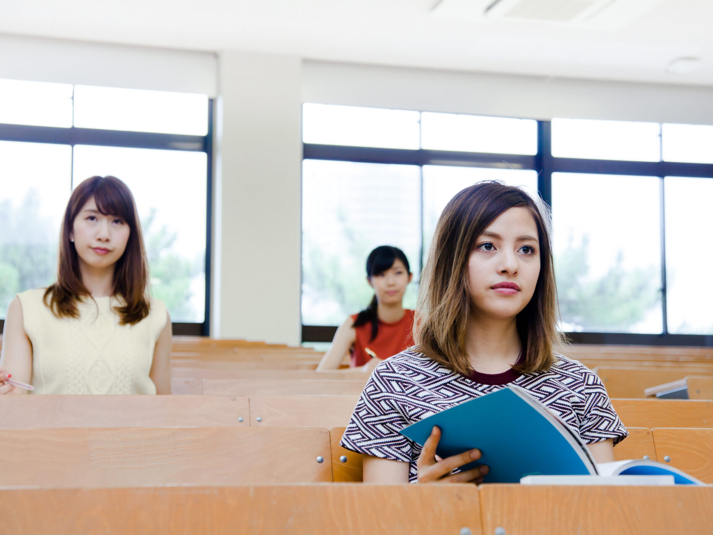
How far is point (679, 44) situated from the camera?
6.33 meters

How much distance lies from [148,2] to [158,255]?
7.30ft

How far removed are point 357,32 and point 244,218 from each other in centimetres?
191

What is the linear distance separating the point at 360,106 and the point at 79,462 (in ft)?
19.7

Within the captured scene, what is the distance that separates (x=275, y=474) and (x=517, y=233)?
648 millimetres

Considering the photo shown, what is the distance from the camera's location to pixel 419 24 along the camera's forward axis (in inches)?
234

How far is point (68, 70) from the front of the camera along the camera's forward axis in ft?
20.7

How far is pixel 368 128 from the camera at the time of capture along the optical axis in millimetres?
7071

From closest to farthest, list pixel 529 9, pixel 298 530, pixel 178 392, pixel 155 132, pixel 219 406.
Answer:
pixel 298 530
pixel 219 406
pixel 178 392
pixel 529 9
pixel 155 132

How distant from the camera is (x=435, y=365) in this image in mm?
1308

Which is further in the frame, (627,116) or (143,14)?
(627,116)

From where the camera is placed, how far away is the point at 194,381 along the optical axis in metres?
2.41

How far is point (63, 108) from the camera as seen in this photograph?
645 centimetres

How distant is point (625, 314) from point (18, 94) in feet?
20.5

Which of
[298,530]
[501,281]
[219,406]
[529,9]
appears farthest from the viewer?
[529,9]

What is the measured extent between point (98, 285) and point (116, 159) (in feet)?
16.0

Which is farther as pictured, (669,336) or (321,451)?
(669,336)

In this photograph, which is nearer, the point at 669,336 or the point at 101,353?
the point at 101,353

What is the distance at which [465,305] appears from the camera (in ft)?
4.37

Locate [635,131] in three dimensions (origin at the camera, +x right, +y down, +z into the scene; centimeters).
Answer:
(296, -144, 760)

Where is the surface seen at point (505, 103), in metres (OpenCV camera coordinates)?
(1.51, -1.66, 7.25)

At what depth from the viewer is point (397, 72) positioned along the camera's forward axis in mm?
7001

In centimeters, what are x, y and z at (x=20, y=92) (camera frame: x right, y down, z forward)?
(-298, -155, 634)
